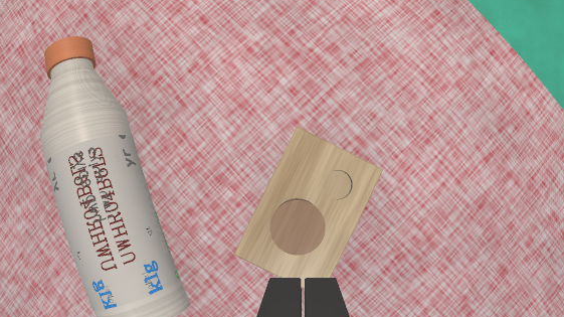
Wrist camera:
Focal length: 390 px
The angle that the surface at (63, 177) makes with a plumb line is 76 deg.
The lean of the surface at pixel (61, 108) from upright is 68 deg.
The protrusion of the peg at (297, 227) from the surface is 0.025 m.
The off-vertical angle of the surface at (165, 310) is 40 deg.
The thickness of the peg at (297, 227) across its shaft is 0.026 m.
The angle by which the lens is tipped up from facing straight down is 4 deg.
